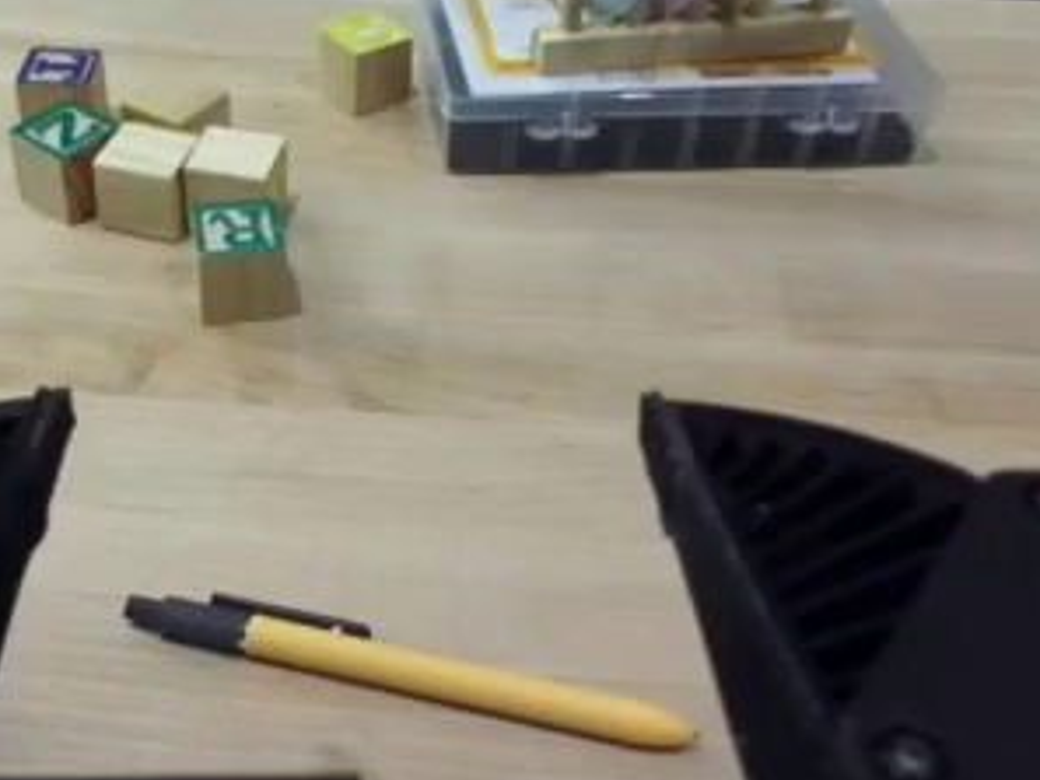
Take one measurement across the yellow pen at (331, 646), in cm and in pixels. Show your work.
True size ≈ 14.7 cm
Edges: (127, 601), (691, 728)
Apparent size = sqrt((691 - 127)^2 + (728 - 601)^2) = 578 px
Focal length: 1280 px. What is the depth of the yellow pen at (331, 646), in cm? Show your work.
Depth = focal length * true size / apparent size = 1280 * 14.7 / 578 = 32.6 cm
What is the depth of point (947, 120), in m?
0.547
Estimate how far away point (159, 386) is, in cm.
41.2
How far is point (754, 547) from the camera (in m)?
0.142
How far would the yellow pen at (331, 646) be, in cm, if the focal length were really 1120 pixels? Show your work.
Depth = focal length * true size / apparent size = 1120 * 14.7 / 578 = 28.5 cm
